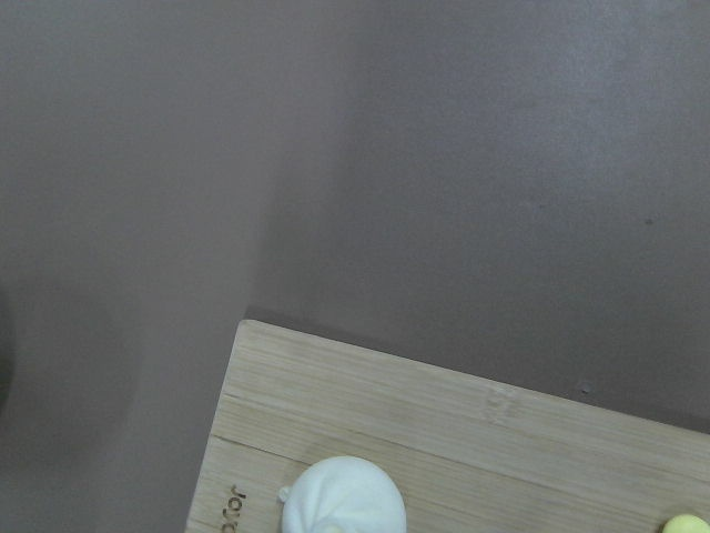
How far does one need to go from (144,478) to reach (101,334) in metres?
0.090

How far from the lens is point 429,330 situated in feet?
0.939

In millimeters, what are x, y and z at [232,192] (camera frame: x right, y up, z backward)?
(-76, 44, -315)

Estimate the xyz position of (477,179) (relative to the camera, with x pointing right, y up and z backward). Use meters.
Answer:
(0.070, 0.049, -0.292)

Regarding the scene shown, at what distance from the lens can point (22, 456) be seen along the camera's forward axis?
1.036 ft

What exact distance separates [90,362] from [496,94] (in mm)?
293

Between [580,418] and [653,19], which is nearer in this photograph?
[580,418]

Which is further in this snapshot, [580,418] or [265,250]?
[265,250]

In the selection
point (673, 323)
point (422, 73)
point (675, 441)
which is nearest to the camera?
point (675, 441)

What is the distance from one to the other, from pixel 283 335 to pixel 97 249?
0.141 meters

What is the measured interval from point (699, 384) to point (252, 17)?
333 mm

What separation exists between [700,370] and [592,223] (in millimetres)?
92

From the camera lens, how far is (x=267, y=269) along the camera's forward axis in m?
0.306

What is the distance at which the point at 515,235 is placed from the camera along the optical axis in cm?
28.5

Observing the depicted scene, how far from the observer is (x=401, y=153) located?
0.301m

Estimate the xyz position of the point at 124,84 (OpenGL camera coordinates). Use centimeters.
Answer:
(-15.1, 11.8, -33.6)

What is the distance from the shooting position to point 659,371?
0.265 metres

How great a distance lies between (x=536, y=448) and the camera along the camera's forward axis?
0.253 metres

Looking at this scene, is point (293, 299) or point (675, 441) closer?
point (675, 441)

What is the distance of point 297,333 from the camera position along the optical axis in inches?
11.07

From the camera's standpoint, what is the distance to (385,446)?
0.264 metres

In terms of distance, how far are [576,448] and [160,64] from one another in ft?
1.091

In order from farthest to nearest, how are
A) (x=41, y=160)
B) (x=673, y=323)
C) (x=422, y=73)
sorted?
(x=41, y=160) → (x=422, y=73) → (x=673, y=323)
